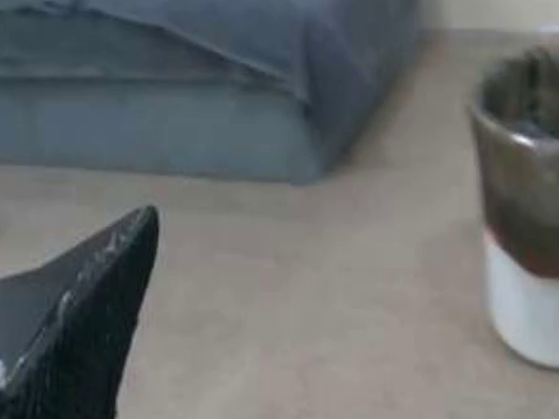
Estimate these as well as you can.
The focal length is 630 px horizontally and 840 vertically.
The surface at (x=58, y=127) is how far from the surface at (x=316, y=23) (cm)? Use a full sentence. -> distance from the surface at (x=316, y=23) to the surface at (x=58, y=127) is roughly 71.3 centimeters
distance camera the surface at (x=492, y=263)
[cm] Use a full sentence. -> Along the camera's viewing axis, the surface at (x=492, y=263) is 79.8 centimeters out.
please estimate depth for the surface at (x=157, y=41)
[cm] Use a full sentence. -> The distance from the camera to the surface at (x=157, y=41) is 129.2 centimeters.
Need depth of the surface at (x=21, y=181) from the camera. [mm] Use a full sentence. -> The estimated depth of the surface at (x=21, y=181) from the camera is 1570 millimeters.
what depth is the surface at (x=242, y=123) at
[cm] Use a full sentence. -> The surface at (x=242, y=123) has a depth from the camera of 129.1 centimeters.
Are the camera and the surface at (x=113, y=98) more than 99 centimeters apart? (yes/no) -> yes
